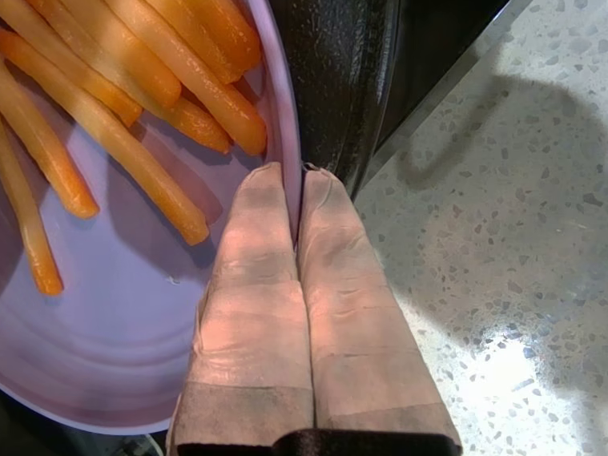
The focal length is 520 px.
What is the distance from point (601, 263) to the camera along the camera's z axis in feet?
0.544

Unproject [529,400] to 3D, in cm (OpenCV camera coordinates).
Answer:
(7.7, 5.9, 18.9)

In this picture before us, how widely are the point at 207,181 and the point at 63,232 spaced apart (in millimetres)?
65

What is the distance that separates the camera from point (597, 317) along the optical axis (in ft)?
0.560

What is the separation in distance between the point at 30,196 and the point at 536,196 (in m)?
0.168

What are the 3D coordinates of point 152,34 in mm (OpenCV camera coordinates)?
(-40, -50, 129)

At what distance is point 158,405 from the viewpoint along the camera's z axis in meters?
0.153

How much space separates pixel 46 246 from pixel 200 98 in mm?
89

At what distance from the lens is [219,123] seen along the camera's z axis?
5.13 inches

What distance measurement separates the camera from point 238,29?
0.396 ft

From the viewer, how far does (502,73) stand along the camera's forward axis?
16.4 cm

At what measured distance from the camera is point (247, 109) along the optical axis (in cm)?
12.8

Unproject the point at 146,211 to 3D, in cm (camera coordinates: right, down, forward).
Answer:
(-5.0, -0.5, 15.9)

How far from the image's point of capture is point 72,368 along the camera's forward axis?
17.2cm

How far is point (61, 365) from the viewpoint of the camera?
172 millimetres

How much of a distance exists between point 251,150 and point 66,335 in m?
0.103

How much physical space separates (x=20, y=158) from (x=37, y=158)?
0.016 meters

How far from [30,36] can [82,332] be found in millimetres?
100
